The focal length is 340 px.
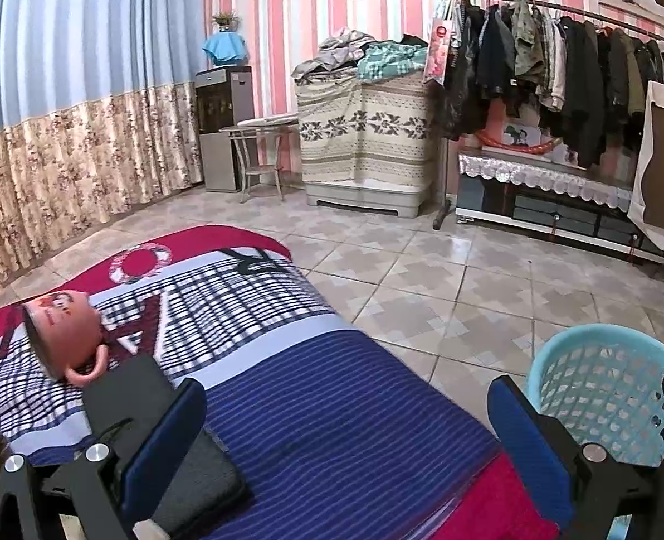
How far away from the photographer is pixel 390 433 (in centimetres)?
20.9

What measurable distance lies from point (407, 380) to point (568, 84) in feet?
5.628

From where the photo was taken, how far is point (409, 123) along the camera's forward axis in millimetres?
1700

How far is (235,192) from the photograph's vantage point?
2.623m

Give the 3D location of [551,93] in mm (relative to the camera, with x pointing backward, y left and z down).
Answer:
(-1232, -1028, -852)

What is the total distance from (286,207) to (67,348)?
2054 millimetres

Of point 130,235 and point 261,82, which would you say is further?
point 261,82

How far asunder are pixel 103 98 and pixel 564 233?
10.256 ft

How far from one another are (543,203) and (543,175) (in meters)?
0.158

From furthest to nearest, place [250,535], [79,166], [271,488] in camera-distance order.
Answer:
1. [79,166]
2. [271,488]
3. [250,535]

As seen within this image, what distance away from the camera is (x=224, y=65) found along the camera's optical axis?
228.8cm

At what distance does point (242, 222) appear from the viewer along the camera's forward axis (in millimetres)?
2032

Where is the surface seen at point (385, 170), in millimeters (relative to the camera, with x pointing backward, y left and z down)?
(-1879, -297, -561)

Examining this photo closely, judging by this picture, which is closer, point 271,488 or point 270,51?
point 271,488

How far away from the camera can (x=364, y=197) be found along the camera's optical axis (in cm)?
200.6

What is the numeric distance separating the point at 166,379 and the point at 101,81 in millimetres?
2619

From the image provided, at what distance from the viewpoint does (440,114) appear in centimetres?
170.5

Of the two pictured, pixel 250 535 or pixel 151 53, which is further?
pixel 151 53

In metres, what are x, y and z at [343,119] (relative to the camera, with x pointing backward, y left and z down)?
(-1.829, -0.059, -0.858)

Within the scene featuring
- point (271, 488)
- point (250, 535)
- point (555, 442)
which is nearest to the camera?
point (555, 442)

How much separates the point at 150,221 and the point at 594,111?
2766 millimetres

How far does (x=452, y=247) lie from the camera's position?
1.620 metres

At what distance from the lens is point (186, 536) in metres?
0.141
